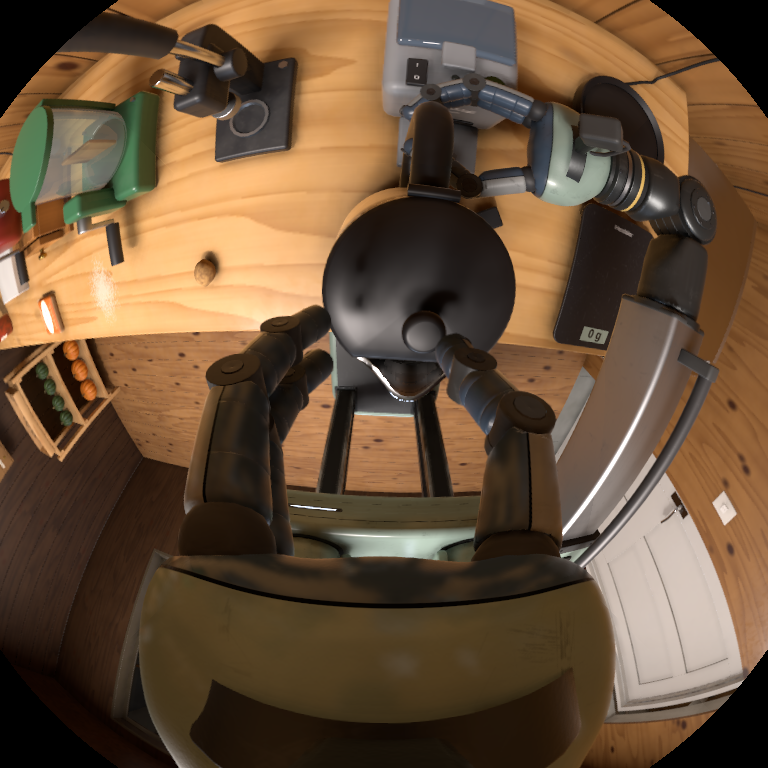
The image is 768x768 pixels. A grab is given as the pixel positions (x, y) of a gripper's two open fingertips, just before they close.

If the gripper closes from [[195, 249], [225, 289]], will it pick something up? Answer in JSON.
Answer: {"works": true}

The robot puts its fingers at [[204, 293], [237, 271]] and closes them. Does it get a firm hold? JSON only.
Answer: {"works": false, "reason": "slips"}

